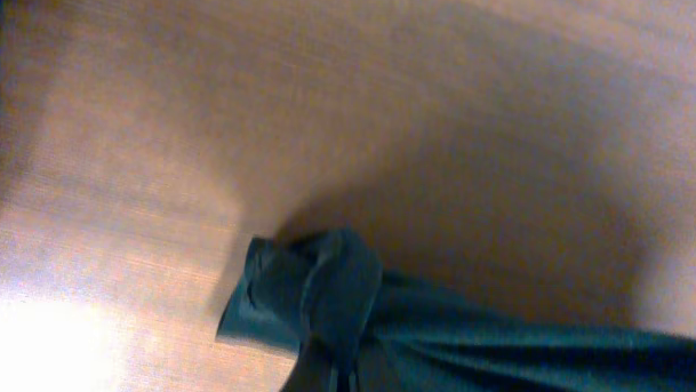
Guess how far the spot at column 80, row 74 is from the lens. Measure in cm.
28.0 centimeters
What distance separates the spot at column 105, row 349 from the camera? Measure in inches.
11.0 inches
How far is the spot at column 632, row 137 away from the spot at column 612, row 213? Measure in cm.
7.6 centimeters
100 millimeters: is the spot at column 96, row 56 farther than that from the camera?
yes
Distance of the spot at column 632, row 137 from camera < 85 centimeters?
yes
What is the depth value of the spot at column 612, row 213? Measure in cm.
35.0 centimeters
